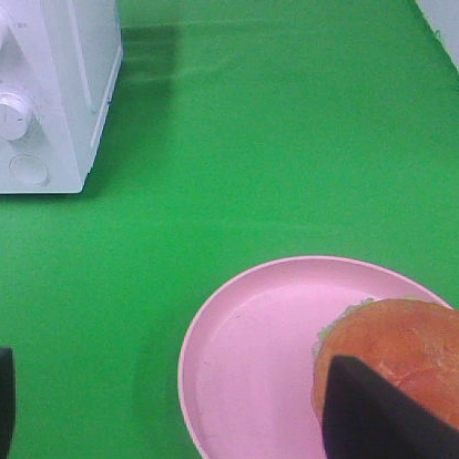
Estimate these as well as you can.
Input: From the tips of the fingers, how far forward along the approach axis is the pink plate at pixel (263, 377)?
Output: approx. 23.1 cm
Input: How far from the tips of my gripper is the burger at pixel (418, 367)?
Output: approx. 20.8 cm
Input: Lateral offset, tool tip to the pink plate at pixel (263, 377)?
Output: 6.7 cm right
